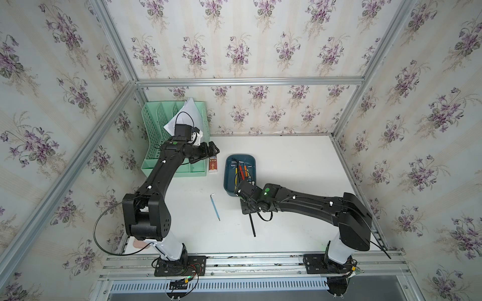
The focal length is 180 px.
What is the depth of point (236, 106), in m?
1.12
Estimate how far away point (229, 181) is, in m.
1.00
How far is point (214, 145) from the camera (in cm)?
80.2
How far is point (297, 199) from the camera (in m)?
0.52
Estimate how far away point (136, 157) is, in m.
0.99
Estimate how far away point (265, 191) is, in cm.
59.1
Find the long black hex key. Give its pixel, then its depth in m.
(238, 176), 1.014 m
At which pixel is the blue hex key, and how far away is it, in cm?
(213, 204), 92.4 cm
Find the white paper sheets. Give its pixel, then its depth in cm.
(189, 114), 76.1 cm
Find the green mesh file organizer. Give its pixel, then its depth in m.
(156, 114), 0.975 m
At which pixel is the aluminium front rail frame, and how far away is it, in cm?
(290, 266), 75.6 cm
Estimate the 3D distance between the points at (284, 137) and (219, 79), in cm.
56.6
